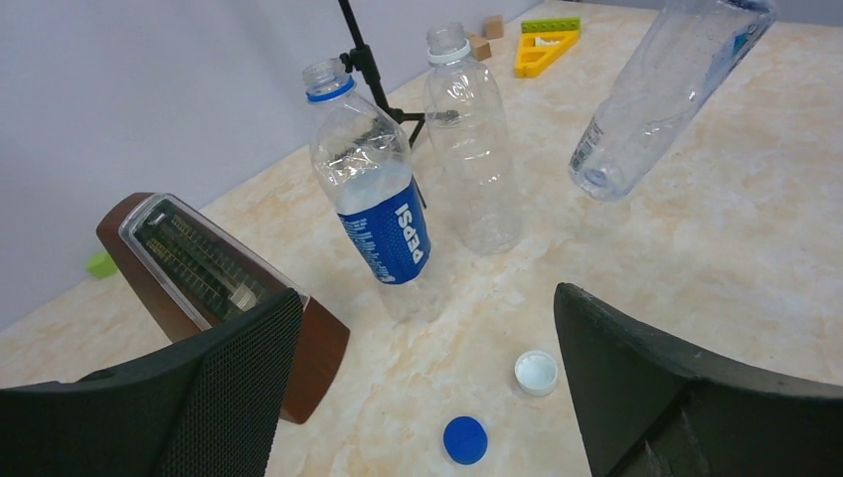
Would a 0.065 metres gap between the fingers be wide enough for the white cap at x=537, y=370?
Yes.
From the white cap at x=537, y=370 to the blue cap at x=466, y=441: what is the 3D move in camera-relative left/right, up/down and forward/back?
Left: 0.054 metres / down: 0.044 metres / back: 0.019 metres.
